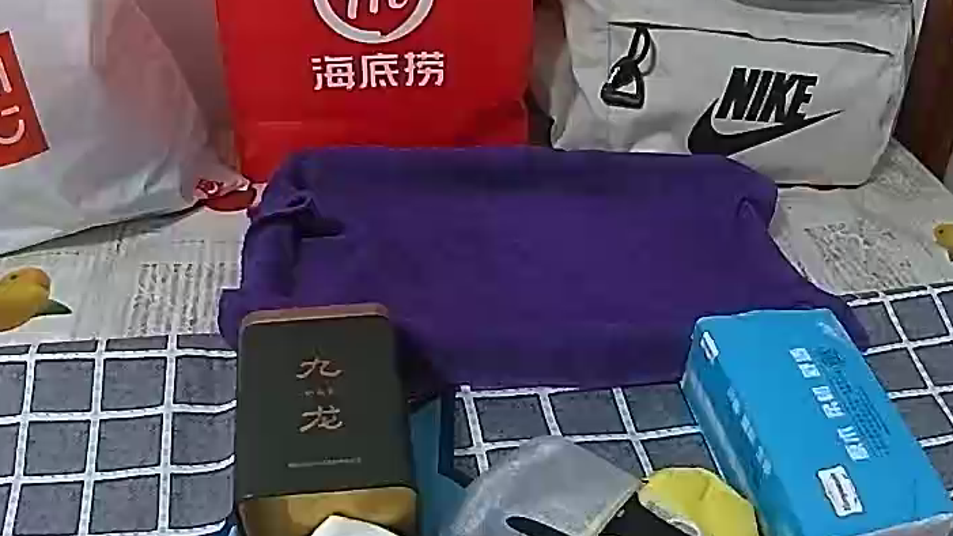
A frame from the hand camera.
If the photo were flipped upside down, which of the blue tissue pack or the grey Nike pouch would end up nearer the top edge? The blue tissue pack.
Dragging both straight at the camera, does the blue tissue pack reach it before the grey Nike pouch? Yes.
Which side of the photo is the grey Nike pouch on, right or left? Right.
